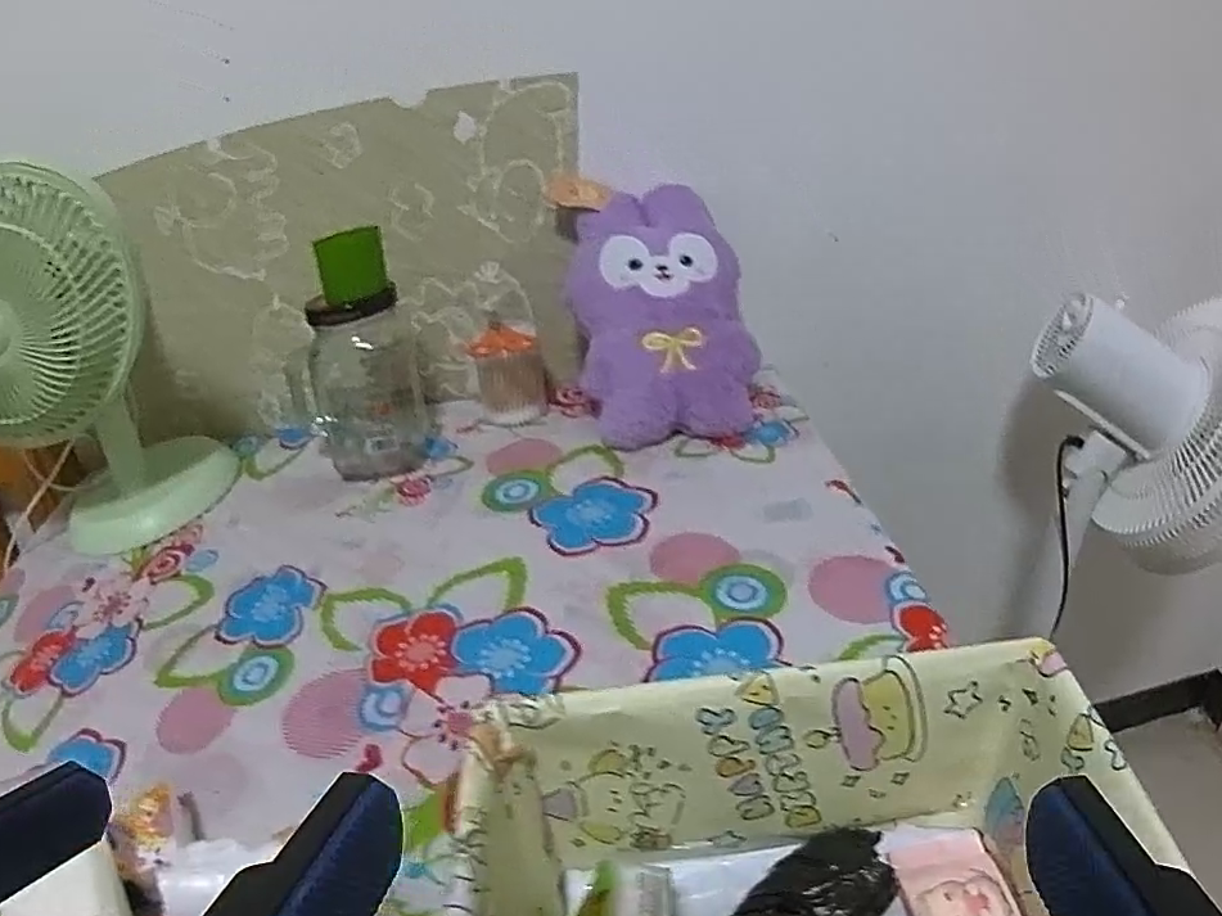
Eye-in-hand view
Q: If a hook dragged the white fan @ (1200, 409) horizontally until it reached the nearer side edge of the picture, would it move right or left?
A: right
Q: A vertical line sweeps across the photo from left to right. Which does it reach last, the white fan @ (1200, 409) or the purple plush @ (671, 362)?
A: the white fan
